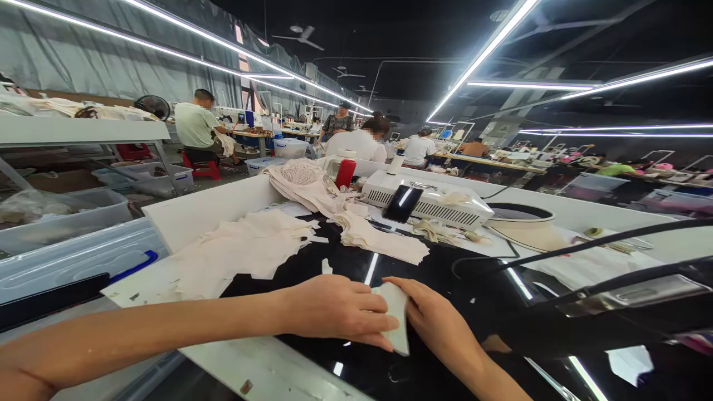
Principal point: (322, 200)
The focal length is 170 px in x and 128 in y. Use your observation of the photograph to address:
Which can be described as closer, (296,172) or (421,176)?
(296,172)

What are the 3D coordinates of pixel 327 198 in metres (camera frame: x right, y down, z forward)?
(0.016, -0.010, 0.548)

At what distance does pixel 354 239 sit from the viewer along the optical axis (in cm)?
39.8

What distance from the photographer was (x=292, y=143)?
2.549 metres

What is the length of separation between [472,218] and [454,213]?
63mm

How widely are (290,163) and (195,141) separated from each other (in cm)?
209.5

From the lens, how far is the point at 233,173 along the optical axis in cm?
266.1

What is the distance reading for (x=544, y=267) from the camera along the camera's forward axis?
44.8cm

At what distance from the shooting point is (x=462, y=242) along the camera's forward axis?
49.2 cm

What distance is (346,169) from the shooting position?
0.694 metres

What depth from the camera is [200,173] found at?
6.858 feet

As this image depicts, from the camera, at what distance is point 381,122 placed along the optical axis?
1166 millimetres

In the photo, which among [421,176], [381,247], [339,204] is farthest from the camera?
[421,176]

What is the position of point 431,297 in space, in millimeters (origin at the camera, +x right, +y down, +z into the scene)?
(146, 172, 230)

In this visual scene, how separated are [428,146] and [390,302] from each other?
3340 millimetres

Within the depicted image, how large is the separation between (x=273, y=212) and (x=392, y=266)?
0.335m

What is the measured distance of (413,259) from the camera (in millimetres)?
395

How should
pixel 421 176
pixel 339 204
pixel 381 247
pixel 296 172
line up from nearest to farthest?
pixel 381 247, pixel 296 172, pixel 339 204, pixel 421 176

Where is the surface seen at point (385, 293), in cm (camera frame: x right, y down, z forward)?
(10.0, 19.3, 26.9)

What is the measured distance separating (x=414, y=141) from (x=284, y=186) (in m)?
2.859

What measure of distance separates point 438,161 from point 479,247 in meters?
3.612

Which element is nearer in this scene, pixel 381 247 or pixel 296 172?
pixel 381 247
